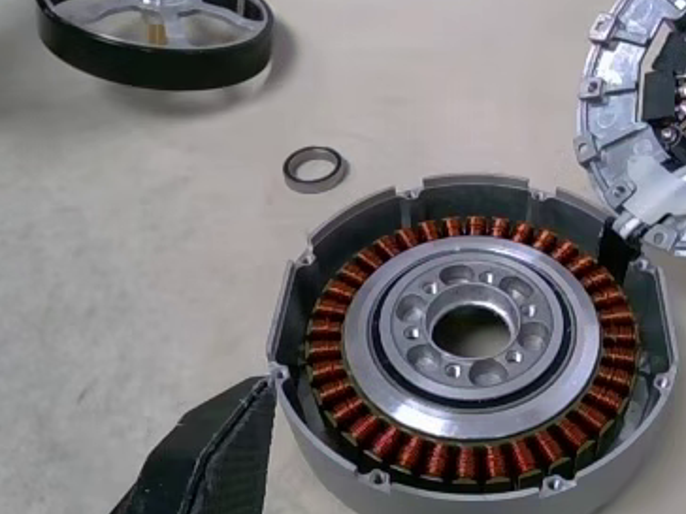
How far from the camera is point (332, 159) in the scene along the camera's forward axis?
0.244 m

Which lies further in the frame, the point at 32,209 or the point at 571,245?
the point at 32,209

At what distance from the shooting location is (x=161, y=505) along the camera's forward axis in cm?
7.4

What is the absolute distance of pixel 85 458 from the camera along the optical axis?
173 millimetres

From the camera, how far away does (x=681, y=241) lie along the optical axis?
16.1 cm

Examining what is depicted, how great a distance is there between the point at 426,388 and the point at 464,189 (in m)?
0.062

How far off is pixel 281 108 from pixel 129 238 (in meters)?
0.078

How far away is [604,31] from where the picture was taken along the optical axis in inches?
7.15

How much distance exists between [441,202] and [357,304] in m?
0.041

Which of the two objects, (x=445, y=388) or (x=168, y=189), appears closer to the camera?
(x=445, y=388)

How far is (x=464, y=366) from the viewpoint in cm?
15.5

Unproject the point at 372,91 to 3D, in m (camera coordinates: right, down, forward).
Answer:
(0.011, -0.060, 0.272)

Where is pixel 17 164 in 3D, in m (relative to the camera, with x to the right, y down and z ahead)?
(-0.107, -0.030, 0.259)

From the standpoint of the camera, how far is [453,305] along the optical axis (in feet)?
0.567

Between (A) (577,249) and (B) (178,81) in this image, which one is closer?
(A) (577,249)

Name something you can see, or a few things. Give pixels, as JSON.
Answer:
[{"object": "motor housing", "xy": [473, 354]}]

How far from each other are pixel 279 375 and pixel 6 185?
14.2cm

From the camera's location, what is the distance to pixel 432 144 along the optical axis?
0.245m
